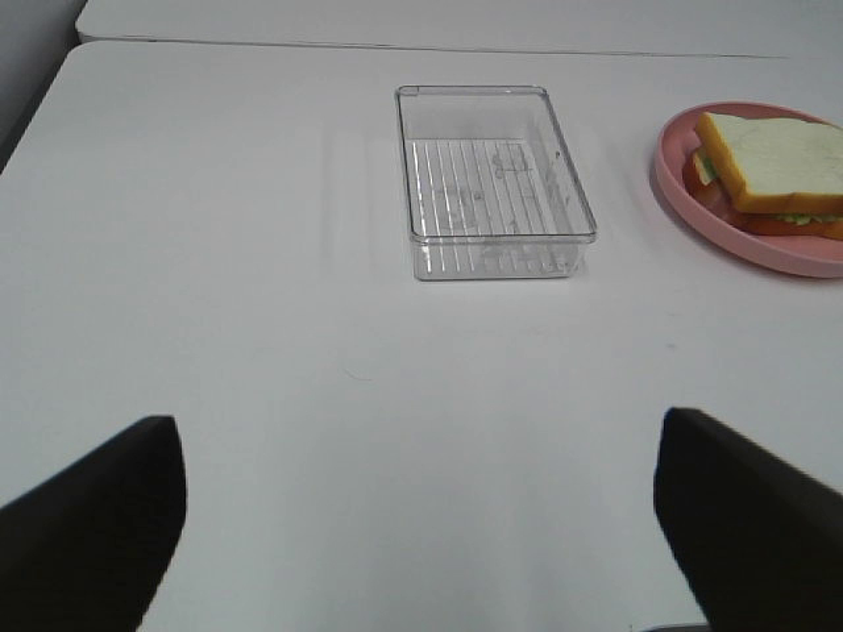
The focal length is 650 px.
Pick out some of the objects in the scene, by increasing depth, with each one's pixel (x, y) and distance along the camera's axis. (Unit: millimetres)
1. pink plate: [804, 256]; 485 mm
2. sandwich: [771, 177]; 504 mm

